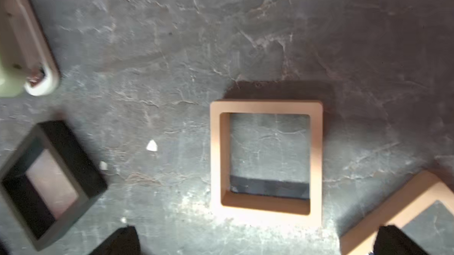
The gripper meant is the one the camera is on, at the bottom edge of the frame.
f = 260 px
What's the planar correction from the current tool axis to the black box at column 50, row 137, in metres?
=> 0.161 m left and 0.028 m down
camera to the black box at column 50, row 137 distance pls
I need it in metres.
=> 0.201 m
